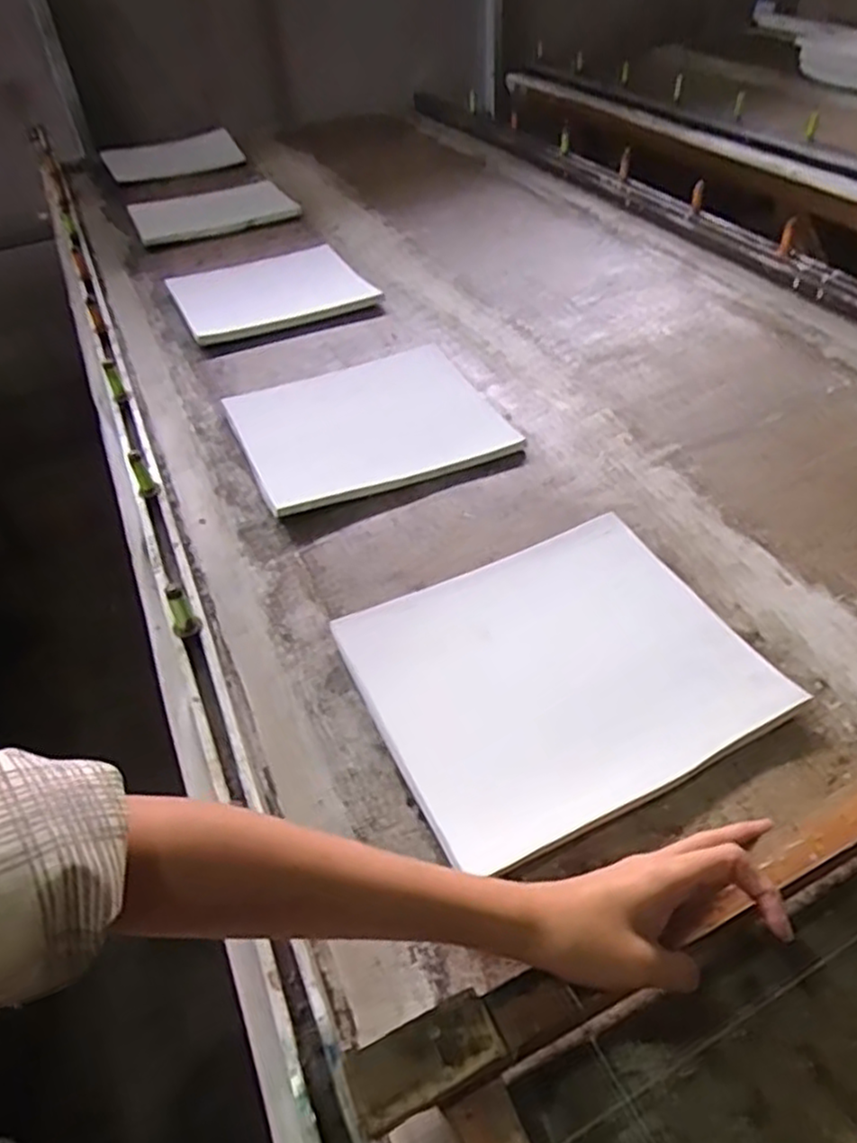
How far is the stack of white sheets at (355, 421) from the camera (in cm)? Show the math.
Opposite edges: (249, 465), (489, 402)
Actual size: about 27.4 cm
Size in pixels = sqrt((489 - 249)^2 + (465 - 402)^2) = 248 px
Focal length: about 720 px
Distance = focal length * actual size / size in pixels = 720 * 27.4 / 248 = 79.5 cm
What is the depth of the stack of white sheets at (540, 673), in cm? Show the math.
Opposite edges: (442, 852), (786, 675)
Actual size: about 29.2 cm
Size in pixels = sqrt((786 - 442)^2 + (852 - 675)^2) = 387 px
Distance = focal length * actual size / size in pixels = 720 * 29.2 / 387 = 54.3 cm
